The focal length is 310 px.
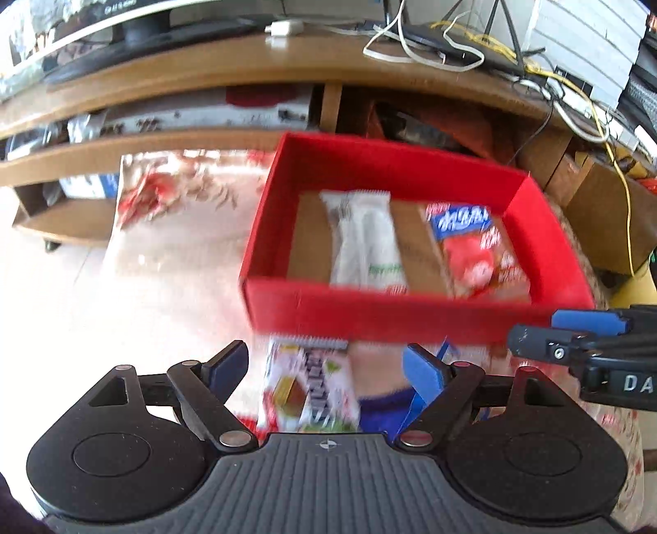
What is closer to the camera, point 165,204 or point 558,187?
point 165,204

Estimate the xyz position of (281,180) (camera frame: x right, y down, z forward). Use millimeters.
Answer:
(-41, -86, 261)

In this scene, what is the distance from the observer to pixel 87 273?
1.747ft

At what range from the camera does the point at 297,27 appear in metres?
0.37

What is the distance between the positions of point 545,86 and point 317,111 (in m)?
0.36

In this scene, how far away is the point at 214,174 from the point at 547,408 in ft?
1.21

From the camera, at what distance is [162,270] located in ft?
0.81

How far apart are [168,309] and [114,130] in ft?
1.02

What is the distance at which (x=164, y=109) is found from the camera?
1.067 feet

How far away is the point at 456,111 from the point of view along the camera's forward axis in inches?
15.80

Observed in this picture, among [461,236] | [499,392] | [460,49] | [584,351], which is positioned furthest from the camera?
[460,49]

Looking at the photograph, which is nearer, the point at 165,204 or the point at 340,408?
the point at 340,408

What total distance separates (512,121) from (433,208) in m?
0.43

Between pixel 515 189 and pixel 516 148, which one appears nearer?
pixel 515 189

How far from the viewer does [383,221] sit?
0.887ft

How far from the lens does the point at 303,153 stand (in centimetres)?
29.2

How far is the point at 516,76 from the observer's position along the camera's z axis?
1.195ft

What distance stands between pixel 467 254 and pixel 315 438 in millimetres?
249

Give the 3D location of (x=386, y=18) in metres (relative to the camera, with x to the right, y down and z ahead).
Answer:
(0.104, -0.457, 0.393)

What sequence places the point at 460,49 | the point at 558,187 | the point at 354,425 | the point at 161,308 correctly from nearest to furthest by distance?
the point at 354,425, the point at 161,308, the point at 460,49, the point at 558,187

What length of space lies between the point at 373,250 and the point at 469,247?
0.314 feet

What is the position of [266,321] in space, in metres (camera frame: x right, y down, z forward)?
(-0.042, 0.030, 0.205)

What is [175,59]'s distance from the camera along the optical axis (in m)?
0.29
